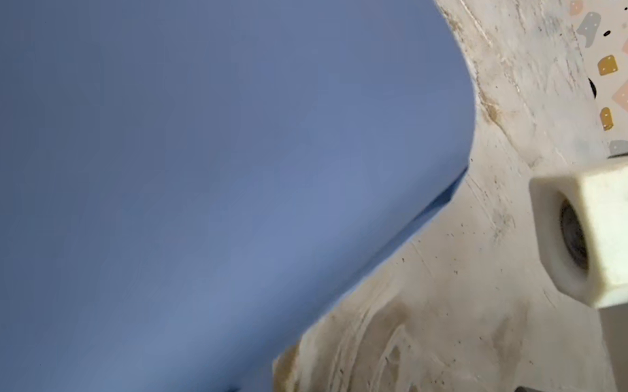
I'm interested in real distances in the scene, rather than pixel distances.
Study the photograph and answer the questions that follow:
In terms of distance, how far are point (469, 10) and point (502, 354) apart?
0.737 feet

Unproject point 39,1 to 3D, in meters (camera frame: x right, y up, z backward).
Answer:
(-0.030, 0.020, -0.050)

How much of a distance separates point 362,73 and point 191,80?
25 millimetres

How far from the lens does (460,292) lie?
22.5cm

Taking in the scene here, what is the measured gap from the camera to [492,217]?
269mm

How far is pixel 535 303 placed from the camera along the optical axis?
0.276 m

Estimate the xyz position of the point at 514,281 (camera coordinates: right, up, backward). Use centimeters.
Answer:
(11.6, -4.7, -26.5)

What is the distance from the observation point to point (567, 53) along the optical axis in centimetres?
48.6

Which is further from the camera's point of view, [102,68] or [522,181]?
[522,181]

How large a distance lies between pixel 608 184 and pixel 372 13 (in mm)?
67

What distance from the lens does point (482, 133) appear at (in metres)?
0.293

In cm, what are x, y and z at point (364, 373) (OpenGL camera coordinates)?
(1.8, -6.2, -16.7)

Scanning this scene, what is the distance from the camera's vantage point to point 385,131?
0.222 ft

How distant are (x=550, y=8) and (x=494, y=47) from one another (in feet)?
0.649

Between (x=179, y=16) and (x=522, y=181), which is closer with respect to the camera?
(x=179, y=16)

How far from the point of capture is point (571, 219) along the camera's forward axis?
11.1cm

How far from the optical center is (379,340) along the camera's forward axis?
177mm

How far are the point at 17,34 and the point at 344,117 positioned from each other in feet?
0.128

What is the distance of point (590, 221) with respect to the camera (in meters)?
0.101

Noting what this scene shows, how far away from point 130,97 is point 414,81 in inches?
1.70
